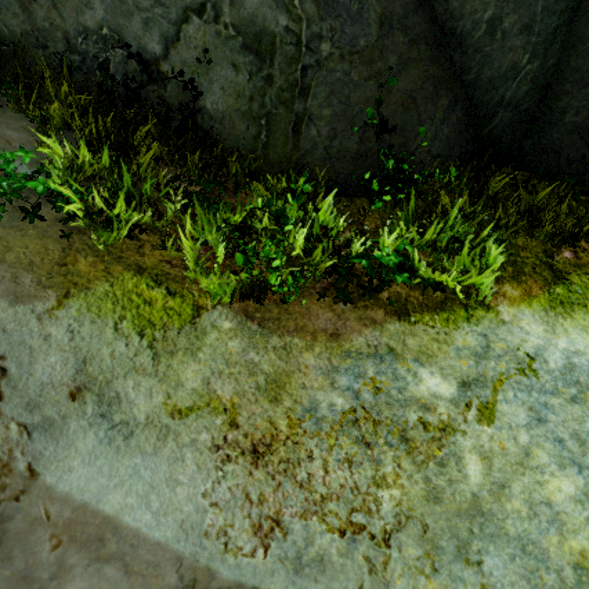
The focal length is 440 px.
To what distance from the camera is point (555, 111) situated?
203 inches

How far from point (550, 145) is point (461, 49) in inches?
63.5

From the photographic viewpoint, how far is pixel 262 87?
462cm

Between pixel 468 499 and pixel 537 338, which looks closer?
pixel 468 499

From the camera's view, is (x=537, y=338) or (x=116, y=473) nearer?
(x=116, y=473)

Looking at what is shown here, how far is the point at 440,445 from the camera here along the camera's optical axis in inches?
116

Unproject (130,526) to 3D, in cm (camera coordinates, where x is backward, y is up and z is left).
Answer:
(-252, -134, 93)

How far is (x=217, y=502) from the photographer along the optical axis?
2635mm

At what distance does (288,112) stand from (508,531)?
4.10 meters

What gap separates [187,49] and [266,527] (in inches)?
175

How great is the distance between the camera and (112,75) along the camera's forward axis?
15.4ft

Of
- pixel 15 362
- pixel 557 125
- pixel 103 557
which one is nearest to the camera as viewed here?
pixel 103 557

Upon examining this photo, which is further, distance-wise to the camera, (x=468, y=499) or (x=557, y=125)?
(x=557, y=125)

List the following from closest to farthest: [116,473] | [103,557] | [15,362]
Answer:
[103,557]
[116,473]
[15,362]

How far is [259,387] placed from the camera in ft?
10.3

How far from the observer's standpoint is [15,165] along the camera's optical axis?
13.4ft

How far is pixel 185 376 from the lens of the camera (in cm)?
313

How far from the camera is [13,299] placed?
10.7ft

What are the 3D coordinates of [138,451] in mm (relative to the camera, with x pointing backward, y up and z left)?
(-2764, -986, 952)

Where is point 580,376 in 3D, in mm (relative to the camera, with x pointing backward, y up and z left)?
(-3297, -663, -2288)

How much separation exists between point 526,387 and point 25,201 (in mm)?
4195

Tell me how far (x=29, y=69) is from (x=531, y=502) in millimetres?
5860

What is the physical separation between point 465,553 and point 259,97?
435cm
